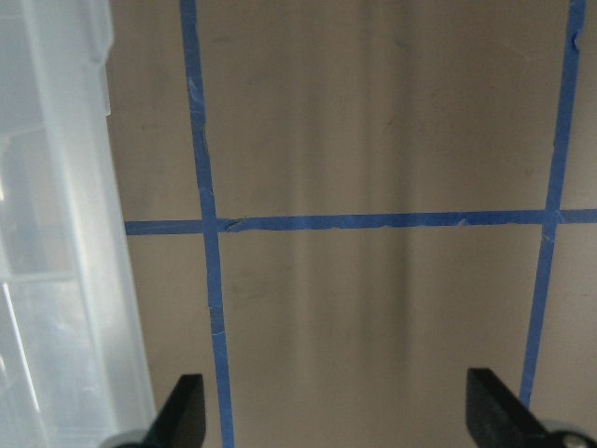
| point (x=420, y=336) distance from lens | 32.5 centimetres |
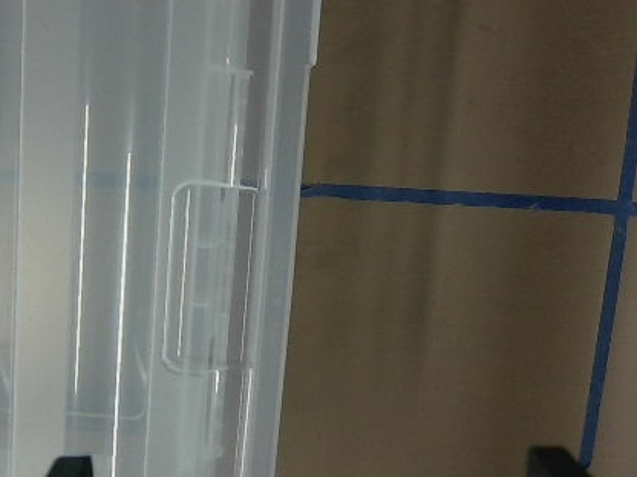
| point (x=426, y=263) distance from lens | 50.3 centimetres |
